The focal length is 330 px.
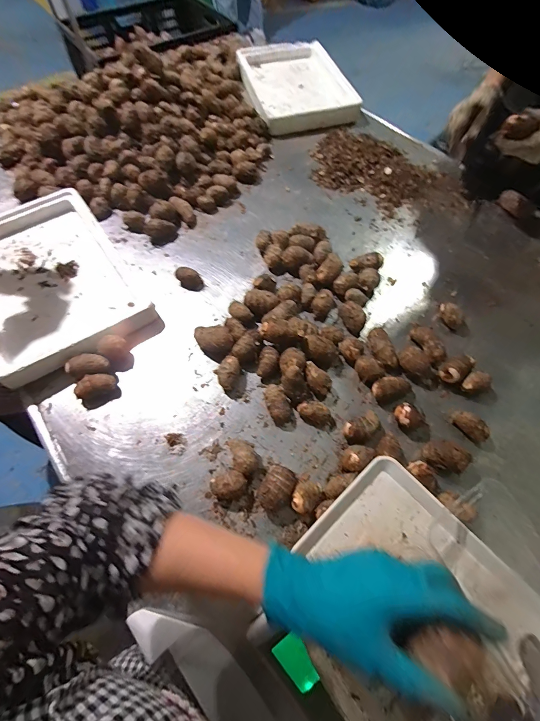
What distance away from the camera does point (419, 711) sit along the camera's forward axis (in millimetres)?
331

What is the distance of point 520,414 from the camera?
1.944ft

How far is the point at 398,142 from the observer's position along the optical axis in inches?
36.97

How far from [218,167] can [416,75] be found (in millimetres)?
1807

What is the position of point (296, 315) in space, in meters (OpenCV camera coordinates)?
(0.051, -0.088, 0.661)

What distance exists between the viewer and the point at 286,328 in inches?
23.50

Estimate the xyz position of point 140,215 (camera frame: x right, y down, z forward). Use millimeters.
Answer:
(-319, -358, 826)

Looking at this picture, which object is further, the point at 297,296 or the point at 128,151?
the point at 128,151

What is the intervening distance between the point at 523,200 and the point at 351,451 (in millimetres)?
738

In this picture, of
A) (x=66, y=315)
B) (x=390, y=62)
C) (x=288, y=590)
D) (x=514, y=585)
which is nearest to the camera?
(x=288, y=590)

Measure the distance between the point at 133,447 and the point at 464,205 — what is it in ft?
3.087

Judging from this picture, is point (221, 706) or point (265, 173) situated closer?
point (221, 706)

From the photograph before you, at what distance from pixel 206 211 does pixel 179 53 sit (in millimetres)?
772

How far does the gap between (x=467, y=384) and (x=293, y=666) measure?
0.500m

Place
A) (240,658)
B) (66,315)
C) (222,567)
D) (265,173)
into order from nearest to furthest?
1. (222,567)
2. (240,658)
3. (66,315)
4. (265,173)

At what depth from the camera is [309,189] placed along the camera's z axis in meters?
0.880

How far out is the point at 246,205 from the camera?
863mm

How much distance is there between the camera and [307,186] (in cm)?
88.6

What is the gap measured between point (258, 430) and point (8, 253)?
69.0 cm

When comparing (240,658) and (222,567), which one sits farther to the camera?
(240,658)

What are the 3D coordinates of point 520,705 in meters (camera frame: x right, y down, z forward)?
(0.224, 0.309, 0.300)

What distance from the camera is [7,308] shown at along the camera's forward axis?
671 millimetres

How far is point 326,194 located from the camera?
869 mm
